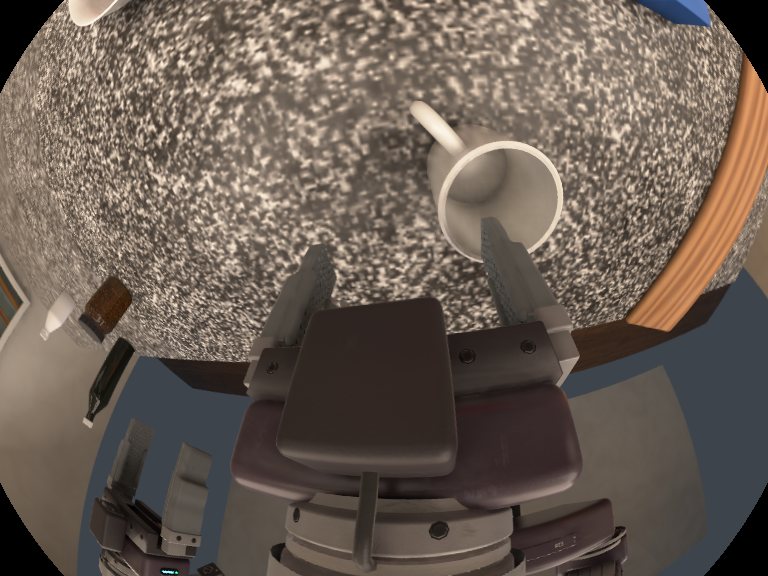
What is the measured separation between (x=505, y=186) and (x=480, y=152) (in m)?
0.104

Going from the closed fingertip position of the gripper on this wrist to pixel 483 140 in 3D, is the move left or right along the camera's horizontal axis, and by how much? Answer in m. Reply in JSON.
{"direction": "right", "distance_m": 0.042}

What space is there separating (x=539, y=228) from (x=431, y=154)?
97mm

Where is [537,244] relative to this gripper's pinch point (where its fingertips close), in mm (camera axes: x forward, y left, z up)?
(-9, -88, 4)

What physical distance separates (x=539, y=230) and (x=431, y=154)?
98 mm

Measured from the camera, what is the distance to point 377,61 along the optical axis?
14.5 cm

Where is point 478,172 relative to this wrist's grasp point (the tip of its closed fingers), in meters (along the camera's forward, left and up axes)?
(0.042, -0.069, 0.075)

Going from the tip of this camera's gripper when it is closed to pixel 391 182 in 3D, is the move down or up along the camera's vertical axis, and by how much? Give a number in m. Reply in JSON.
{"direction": "up", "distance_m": 0.069}

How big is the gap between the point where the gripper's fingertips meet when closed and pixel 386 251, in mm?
112

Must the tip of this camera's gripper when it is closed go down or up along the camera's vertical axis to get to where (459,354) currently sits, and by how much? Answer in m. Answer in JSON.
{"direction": "down", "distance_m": 0.042}

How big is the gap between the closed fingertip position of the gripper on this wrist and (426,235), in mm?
104

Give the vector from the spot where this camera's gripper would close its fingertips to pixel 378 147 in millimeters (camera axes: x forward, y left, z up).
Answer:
(39, 16, 93)

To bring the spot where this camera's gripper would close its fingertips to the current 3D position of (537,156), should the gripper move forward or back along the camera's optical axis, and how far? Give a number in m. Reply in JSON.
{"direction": "back", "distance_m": 0.046}

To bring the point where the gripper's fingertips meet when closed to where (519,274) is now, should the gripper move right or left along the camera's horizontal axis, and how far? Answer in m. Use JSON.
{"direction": "right", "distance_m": 0.044}

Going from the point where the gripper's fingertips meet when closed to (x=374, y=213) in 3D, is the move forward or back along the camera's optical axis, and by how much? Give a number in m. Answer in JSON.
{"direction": "forward", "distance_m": 0.082}

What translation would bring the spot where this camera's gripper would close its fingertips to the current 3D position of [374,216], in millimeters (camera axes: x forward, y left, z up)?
(84, 21, 44)

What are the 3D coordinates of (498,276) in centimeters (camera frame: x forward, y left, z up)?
(11.7, -5.5, 0.6)

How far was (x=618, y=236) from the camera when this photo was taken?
0.737 ft

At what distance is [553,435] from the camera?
0.043 metres

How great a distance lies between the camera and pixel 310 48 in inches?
5.32
